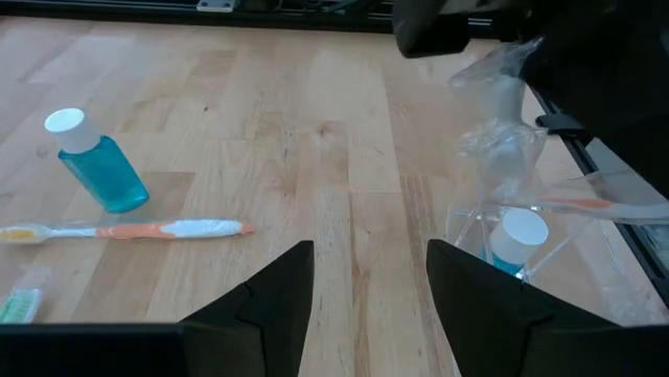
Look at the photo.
Prompt: Tell me the distance from the viewpoint to the spot at pixel (587, 243). Round it.
Response: ~28 cm

Prompt: nearer the camera? the spot at pixel (167, 314) or the spot at pixel (460, 354)
Response: the spot at pixel (460, 354)

Prompt: Find the depth of the spot at pixel (476, 279). Round it.
Response: ~8 cm

Prompt: Please identify which of the spot at pixel (327, 30) and the spot at pixel (353, 270) is nearest the camera.
Response: the spot at pixel (353, 270)

Prompt: Q: distance between the spot at pixel (460, 354) and the spot at pixel (167, 314)? Round it.
Response: ~21 cm

Prompt: Can you tell how far the spot at pixel (417, 289) is from the camera? Round it.
Response: ~25 cm

Prompt: How far off is the spot at pixel (417, 289) from the spot at pixel (353, 270)? Round it.
Response: ~5 cm

